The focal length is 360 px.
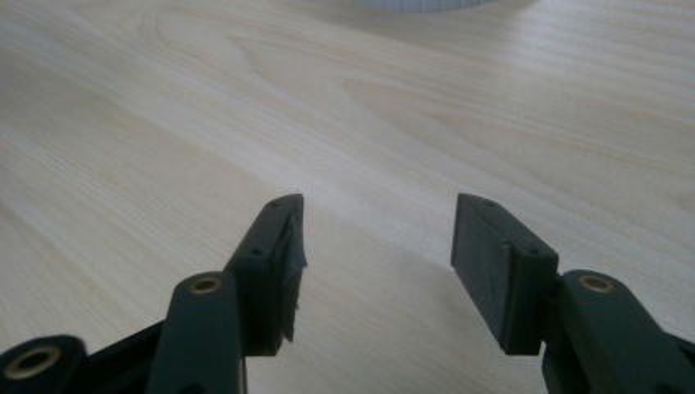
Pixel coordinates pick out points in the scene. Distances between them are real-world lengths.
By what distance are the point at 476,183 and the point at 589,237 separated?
4.3cm

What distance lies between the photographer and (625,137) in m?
0.14

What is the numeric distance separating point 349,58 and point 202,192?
104mm

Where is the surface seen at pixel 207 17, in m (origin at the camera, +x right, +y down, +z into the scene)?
(-0.094, -0.120, 0.237)

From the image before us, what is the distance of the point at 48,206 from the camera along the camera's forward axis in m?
0.20

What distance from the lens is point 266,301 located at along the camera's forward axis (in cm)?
7.0

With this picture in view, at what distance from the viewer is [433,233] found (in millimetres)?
140

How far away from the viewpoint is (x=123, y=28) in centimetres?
25.6

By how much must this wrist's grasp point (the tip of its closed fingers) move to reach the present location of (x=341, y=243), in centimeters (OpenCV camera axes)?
(-1.1, 1.3, 3.6)

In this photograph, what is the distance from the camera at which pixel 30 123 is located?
0.23m

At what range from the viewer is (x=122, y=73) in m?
0.23

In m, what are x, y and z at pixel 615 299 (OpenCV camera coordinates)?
(0.048, 0.018, 0.063)

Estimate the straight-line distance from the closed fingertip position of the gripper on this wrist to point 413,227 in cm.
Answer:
3.6

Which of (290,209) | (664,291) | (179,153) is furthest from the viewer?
(179,153)

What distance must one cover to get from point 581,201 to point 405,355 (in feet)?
0.28

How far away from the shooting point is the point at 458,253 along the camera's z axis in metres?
0.11

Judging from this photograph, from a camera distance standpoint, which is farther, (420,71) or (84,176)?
(84,176)

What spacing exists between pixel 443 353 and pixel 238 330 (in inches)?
3.54

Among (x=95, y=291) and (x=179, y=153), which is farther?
(x=179, y=153)

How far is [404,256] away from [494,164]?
5.3 cm

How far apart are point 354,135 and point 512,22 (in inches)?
3.79

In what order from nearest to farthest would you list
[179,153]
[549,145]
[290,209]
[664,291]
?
[290,209], [664,291], [549,145], [179,153]

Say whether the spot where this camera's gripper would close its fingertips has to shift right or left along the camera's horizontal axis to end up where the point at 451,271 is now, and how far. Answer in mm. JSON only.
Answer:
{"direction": "right", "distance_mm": 30}

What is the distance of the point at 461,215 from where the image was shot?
10.1 cm

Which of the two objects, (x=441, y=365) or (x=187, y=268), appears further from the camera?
(x=187, y=268)

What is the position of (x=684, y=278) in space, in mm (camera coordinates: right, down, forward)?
(108, 26, 114)

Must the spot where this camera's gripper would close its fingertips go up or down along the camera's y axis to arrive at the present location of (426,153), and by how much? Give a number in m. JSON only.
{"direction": "up", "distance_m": 0.025}
